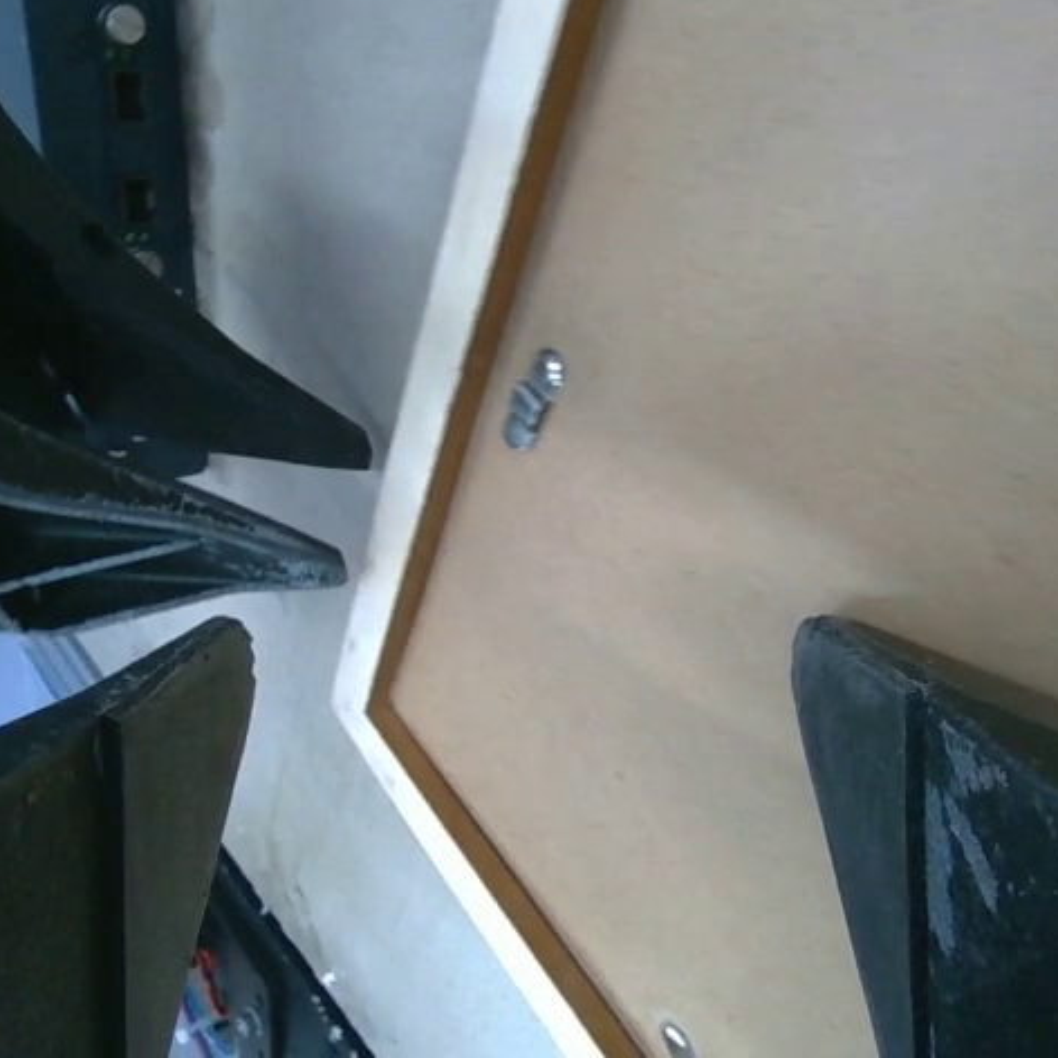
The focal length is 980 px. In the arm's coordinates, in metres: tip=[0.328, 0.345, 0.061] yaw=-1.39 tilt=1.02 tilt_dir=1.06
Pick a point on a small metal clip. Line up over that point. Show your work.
Small metal clip: pixel (532, 397)
Going straight down, the gripper lands at: (693, 579)
Offset right in the picture ≈ -0.041 m
Offset up in the picture ≈ 0.027 m
Picture right, in the arm's axes = (cos(yaw), sin(yaw)) = (cos(-1.39), sin(-1.39)) = (0.180, -0.984)
Picture up, in the arm's axes = (-sin(yaw), cos(yaw)) = (0.984, 0.180)
Move = offset right × picture right + offset up × picture up = -0.041 × (0.180, -0.984) + 0.027 × (0.984, 0.180) = (0.019, 0.045) m
Target = tip + move = (0.328, 0.345) + (0.019, 0.045) = (0.347, 0.390) m
Length of the move = √(0.019² + 0.045²) = 0.049 m
Lined up before the move (within 0.02 m)? 0.049 ≥ 0.02, so no
